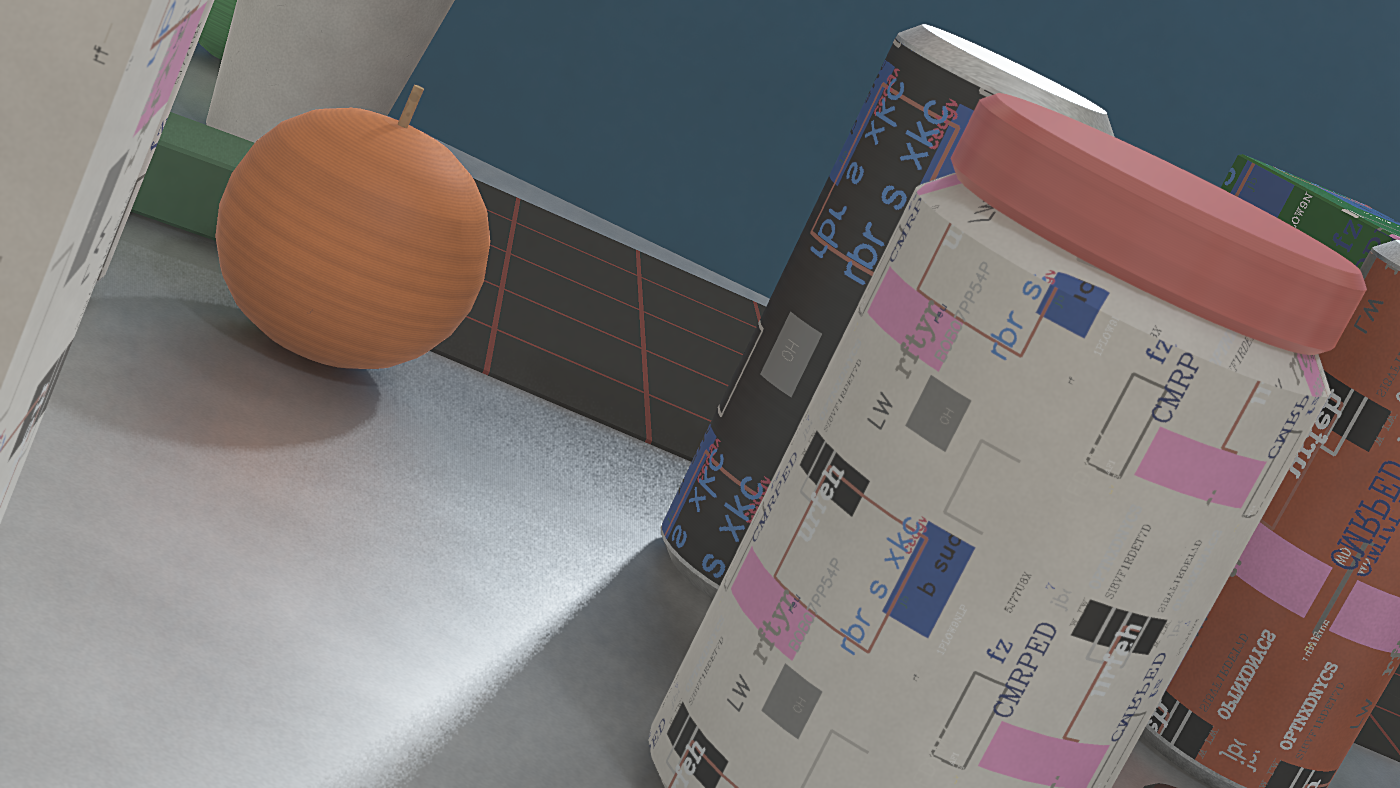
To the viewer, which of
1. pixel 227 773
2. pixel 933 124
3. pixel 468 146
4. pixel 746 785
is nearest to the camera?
pixel 227 773

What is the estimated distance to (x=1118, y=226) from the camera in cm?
34.4

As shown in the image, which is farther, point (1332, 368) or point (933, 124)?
point (1332, 368)

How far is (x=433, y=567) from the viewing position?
448 mm

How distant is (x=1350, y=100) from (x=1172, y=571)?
0.85 meters

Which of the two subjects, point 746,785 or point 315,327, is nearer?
point 746,785

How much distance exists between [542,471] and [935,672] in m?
0.19

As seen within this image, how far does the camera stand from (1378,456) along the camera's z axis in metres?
0.51

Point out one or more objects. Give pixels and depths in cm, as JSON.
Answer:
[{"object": "jar", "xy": [1013, 477], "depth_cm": 35.0}]

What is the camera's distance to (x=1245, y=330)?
0.35 meters

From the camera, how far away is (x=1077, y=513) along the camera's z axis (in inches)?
13.78

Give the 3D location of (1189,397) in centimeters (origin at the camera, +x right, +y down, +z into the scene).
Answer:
(7.6, 0.1, 34.6)

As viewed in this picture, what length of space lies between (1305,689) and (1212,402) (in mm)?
200

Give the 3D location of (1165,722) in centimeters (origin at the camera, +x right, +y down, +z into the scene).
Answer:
(11.2, 7.9, 53.9)

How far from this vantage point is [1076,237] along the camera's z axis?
0.35 meters

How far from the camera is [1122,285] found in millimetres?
346

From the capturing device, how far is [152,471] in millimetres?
431

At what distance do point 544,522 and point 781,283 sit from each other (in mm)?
76
